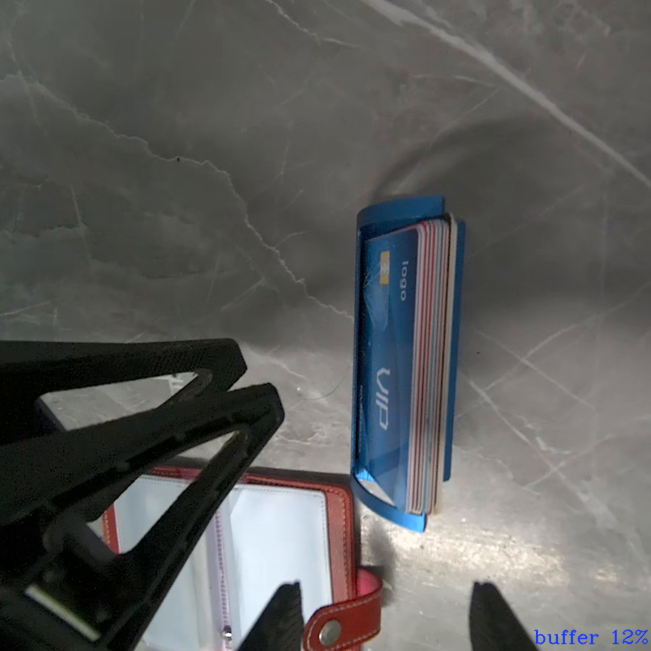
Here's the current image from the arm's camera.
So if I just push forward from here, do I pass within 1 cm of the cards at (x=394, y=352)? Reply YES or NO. NO
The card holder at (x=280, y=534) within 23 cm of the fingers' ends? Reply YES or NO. YES
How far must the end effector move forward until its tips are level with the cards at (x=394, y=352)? 7.5 cm
